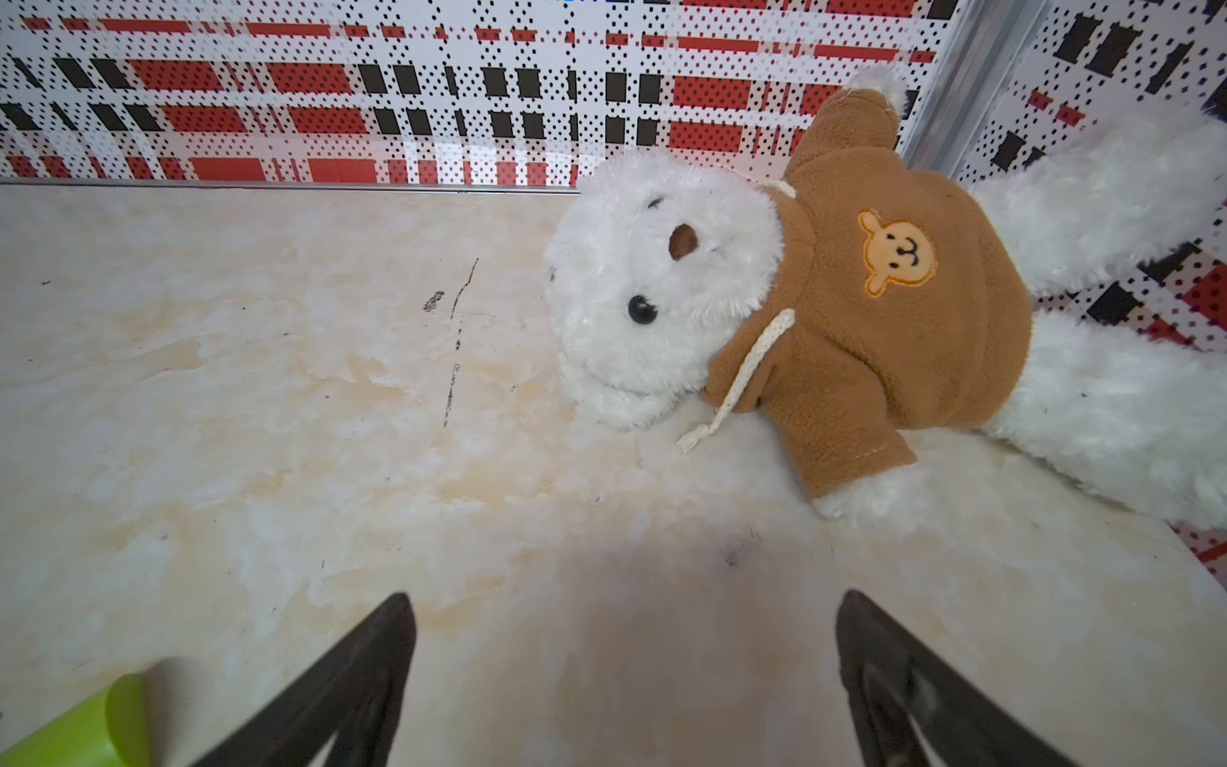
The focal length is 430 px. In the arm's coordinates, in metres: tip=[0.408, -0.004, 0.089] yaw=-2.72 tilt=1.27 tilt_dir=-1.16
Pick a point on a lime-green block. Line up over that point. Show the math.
Lime-green block: pixel (112, 728)
Where the gripper would land: (608, 709)
Gap right in the picture ≈ -0.149 m
Gap up in the picture ≈ -0.010 m
Picture right, in the arm's axes = (cos(yaw), sin(yaw)) = (cos(-2.72), sin(-2.72)) = (-0.912, -0.409)
Picture up, in the arm's axes = (-sin(yaw), cos(yaw)) = (0.409, -0.912)
Move = gap right * picture right + gap up * picture up = -0.149 * (-0.912, -0.409) + (-0.010) * (0.409, -0.912) = (0.132, 0.070) m
Target = tip + move = (0.408, -0.004) + (0.132, 0.070) = (0.540, 0.066) m
Length of the move = sqrt(0.132^2 + 0.070^2) = 0.149 m
Lined up before moving (within 0.02 m)? 0.149 >= 0.02, so no
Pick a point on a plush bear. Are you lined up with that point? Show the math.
Plush bear: pixel (824, 296)
Where the gripper would land: (608, 709)
Gap right in the picture ≈ 0.090 m
Gap up in the picture ≈ 0.126 m
Picture right, in the arm's axes = (cos(yaw), sin(yaw)) = (cos(-2.72), sin(-2.72)) = (-0.912, -0.409)
Picture up, in the arm's axes = (-sin(yaw), cos(yaw)) = (0.409, -0.912)
Move = gap right * picture right + gap up * picture up = 0.090 * (-0.912, -0.409) + 0.126 * (0.409, -0.912) = (-0.031, -0.152) m
Target = tip + move = (0.408, -0.004) + (-0.031, -0.152) = (0.377, -0.156) m
Length of the move = sqrt((-0.031)^2 + (-0.152)^2) = 0.155 m
Lined up (within 0.02 m)? 0.155 >= 0.02, so no
